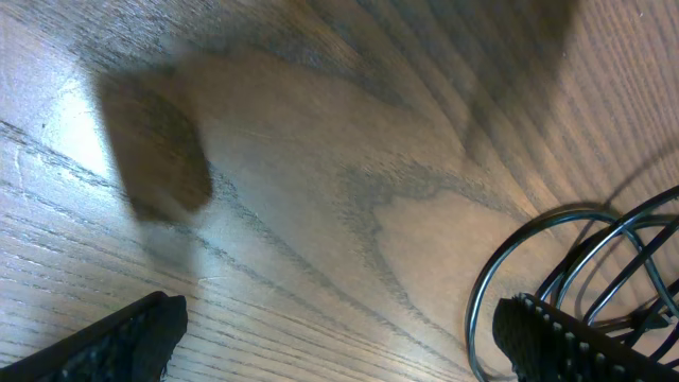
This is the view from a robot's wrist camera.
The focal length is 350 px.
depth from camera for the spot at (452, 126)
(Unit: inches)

Approximately 5.0 inches.

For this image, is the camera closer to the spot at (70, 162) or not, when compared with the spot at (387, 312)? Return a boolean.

True

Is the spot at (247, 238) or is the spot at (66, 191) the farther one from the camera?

The spot at (247, 238).

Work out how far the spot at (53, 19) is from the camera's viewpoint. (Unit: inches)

Approximately 3.2 inches.

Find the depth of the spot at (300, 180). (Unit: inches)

Approximately 4.7 inches.

